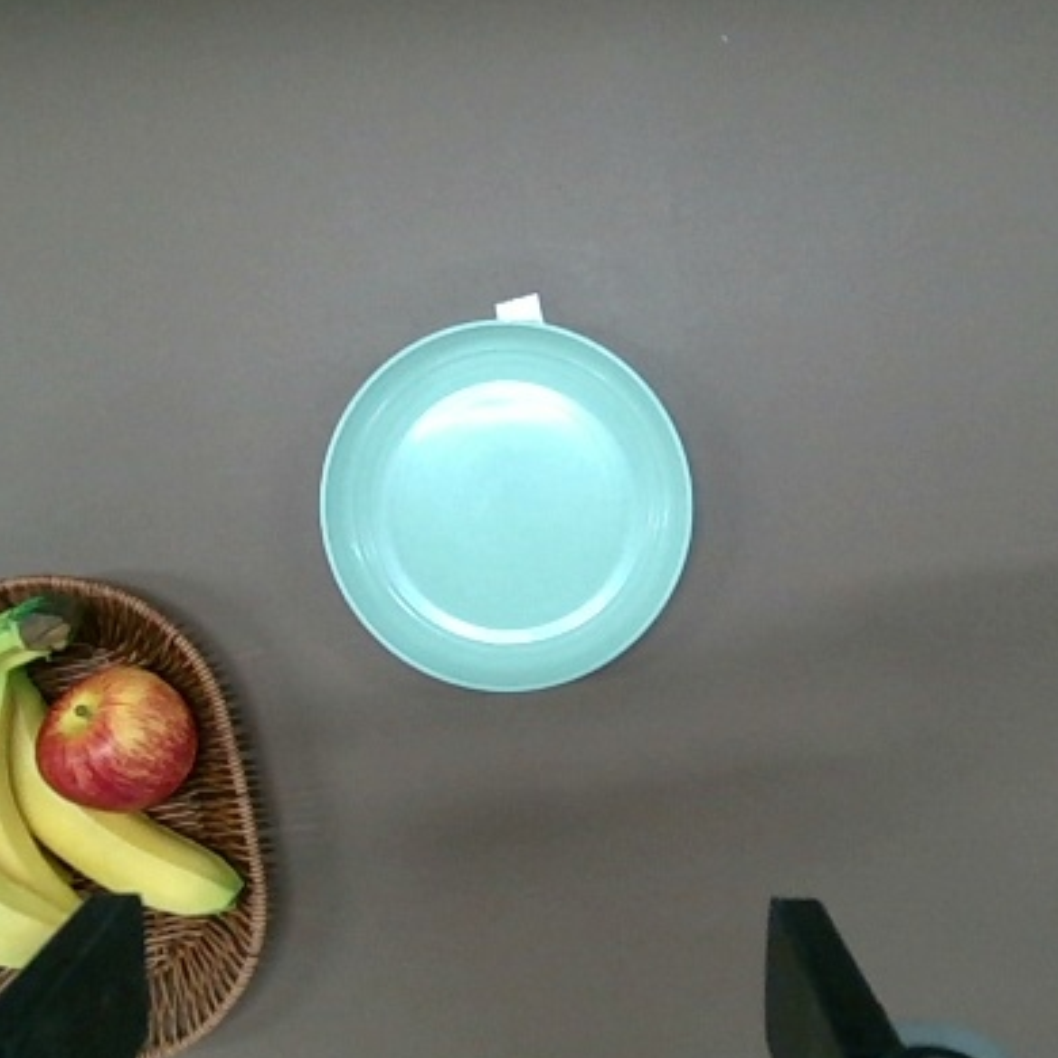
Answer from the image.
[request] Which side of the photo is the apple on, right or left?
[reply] left
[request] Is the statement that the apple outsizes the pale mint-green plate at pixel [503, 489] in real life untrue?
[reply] yes
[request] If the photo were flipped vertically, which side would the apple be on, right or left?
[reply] left
